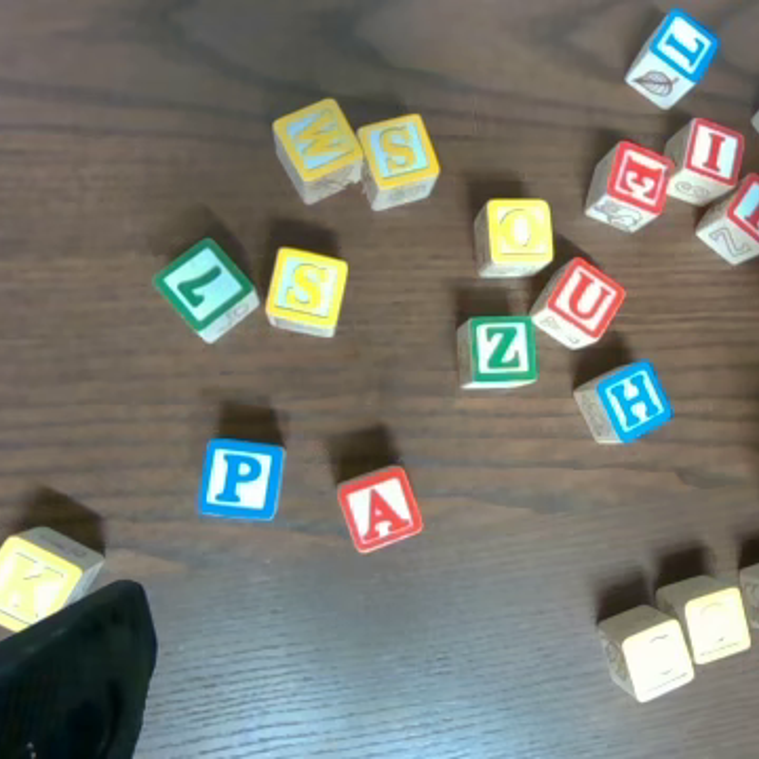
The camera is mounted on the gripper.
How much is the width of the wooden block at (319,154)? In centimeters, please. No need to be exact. 3
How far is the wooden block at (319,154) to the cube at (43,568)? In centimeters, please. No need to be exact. 20
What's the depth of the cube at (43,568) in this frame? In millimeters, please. 260
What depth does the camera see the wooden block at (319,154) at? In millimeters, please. 298
